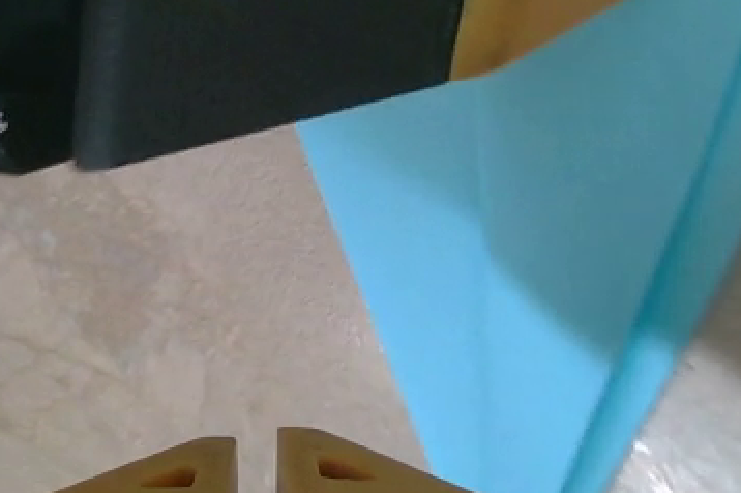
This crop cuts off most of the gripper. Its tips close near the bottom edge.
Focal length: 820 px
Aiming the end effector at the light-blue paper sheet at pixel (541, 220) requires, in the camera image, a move up.
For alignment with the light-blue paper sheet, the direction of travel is right.
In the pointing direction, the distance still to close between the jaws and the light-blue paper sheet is 3.6 centimeters.
